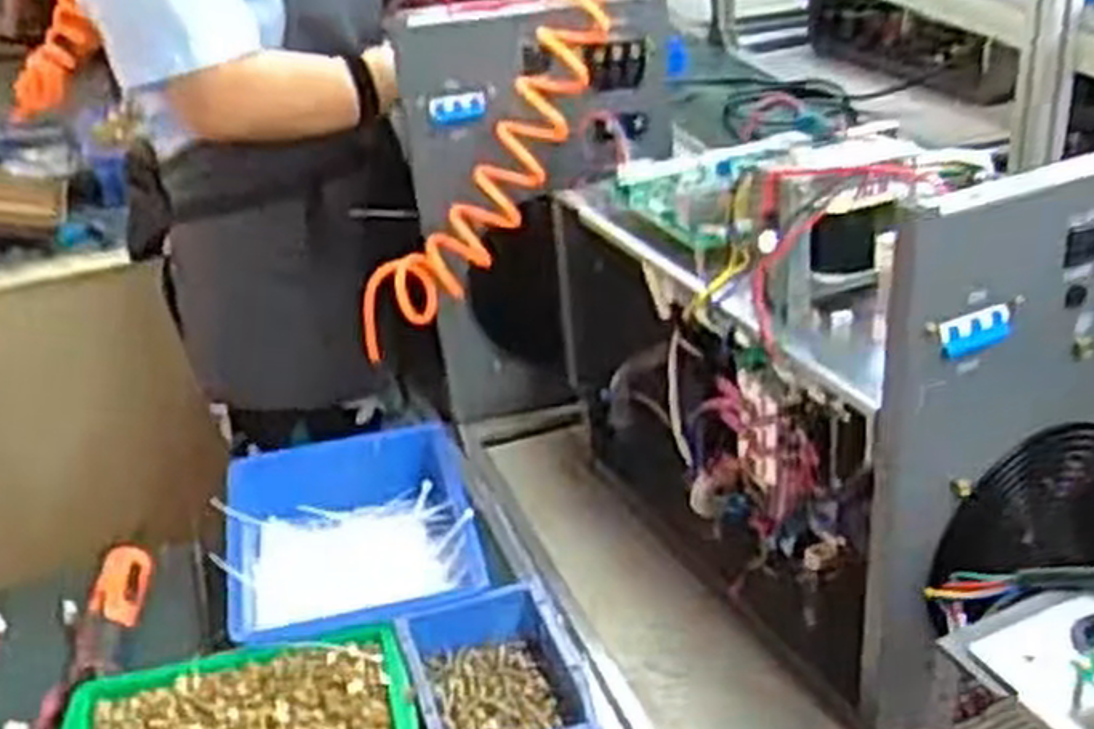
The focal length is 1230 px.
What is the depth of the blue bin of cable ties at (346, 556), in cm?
112.6
